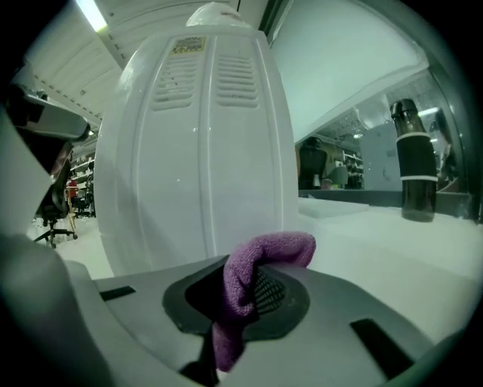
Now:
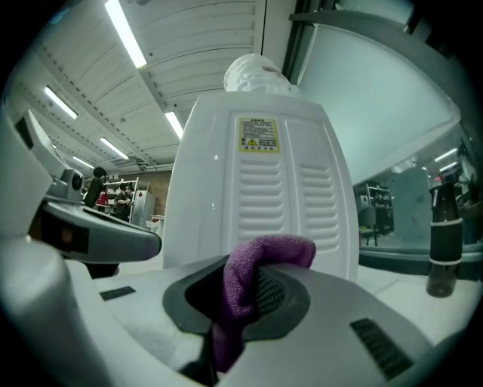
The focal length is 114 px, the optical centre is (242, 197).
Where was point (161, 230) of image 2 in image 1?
hidden
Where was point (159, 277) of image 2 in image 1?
on the gripper
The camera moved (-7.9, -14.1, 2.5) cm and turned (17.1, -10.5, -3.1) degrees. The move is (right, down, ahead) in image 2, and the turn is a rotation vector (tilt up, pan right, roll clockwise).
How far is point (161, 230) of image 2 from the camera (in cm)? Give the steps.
In image 1: hidden, so can't triangulate
Estimated depth ≈ 275.3 cm
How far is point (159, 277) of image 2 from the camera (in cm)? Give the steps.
In image 1: it moves with the camera, so can't triangulate
Estimated depth ≈ 5.2 cm
